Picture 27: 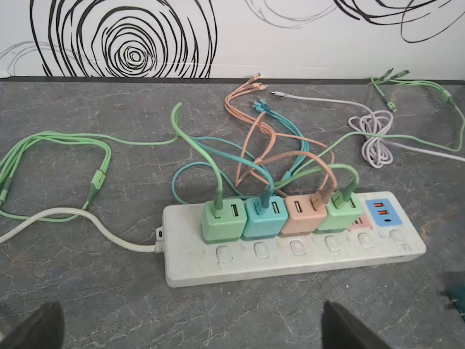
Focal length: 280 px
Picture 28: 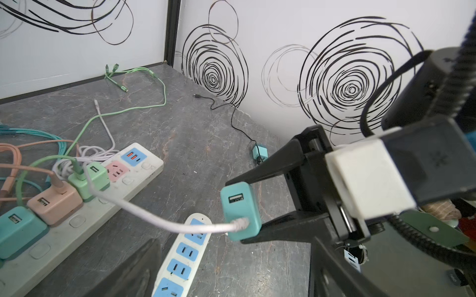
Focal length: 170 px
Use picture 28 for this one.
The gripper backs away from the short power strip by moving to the right.
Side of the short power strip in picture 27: right.
